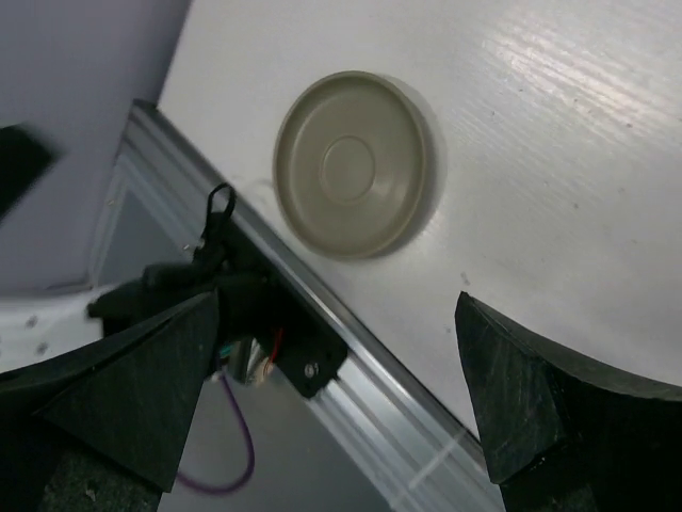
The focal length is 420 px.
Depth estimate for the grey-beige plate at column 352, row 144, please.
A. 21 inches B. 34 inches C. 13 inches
C. 13 inches
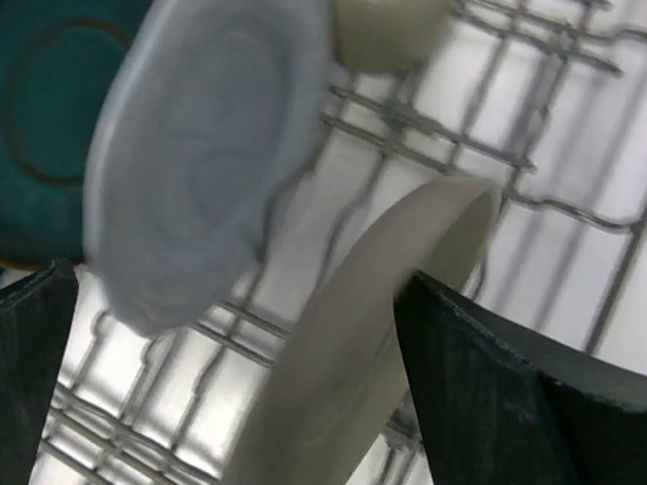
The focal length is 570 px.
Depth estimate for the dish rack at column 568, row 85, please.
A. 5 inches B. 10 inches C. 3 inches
B. 10 inches
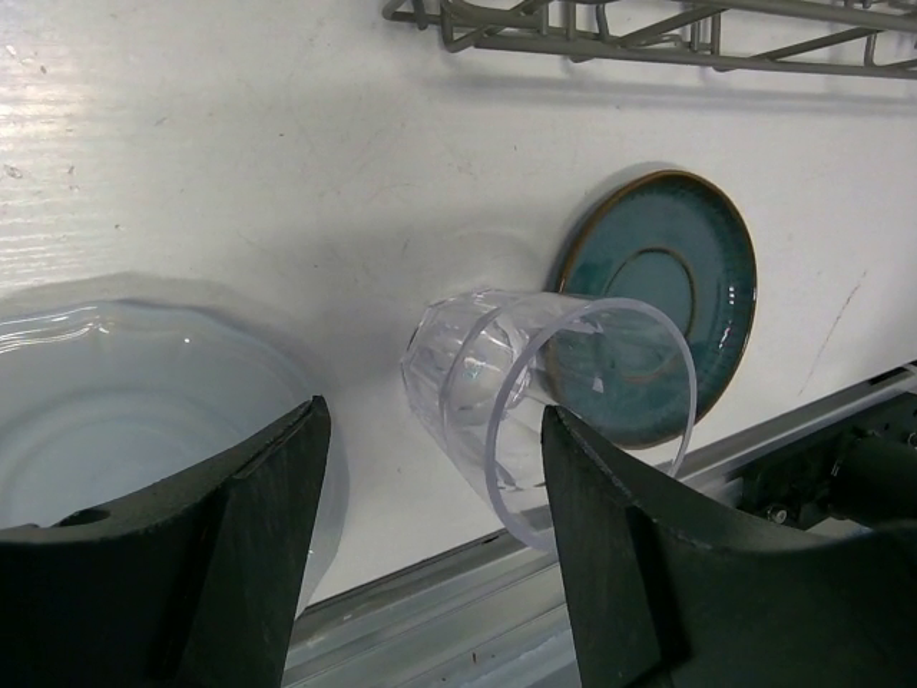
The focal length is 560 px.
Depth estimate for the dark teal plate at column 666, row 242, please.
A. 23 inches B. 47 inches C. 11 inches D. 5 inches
C. 11 inches
